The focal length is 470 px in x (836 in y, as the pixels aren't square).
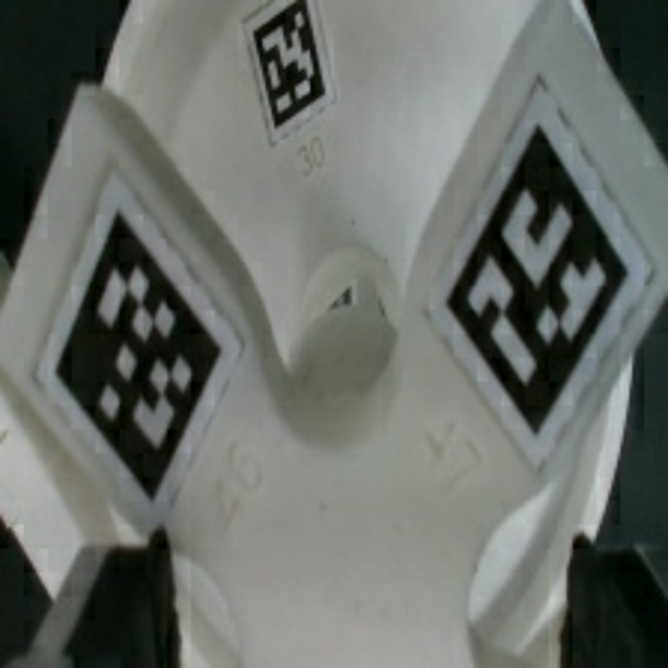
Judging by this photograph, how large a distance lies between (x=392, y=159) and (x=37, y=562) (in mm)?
155

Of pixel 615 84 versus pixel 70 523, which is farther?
pixel 70 523

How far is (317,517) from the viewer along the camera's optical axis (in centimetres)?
7.9

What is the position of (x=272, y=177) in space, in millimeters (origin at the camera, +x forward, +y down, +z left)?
(176, -32, 25)

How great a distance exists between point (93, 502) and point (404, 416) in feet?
0.496

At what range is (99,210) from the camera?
73 millimetres

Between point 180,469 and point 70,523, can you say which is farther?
point 70,523

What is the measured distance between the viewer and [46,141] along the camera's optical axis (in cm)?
18.1

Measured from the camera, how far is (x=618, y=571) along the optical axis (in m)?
0.072

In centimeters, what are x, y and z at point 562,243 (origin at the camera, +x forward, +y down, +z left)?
(7.0, -0.7, -3.3)

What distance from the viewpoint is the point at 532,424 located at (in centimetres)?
7.5

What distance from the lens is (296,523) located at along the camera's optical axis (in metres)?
0.079

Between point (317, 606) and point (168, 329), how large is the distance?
36mm

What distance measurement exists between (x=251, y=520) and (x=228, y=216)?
0.367 feet

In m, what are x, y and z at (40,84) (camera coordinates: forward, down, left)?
(0.178, -0.052, 0.112)

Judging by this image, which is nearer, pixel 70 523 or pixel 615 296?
pixel 615 296

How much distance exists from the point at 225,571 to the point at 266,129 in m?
0.113

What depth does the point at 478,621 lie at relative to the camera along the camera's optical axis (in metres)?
0.202

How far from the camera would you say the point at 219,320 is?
75 mm

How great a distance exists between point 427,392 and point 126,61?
0.450 ft

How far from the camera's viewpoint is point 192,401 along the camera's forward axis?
0.077 m
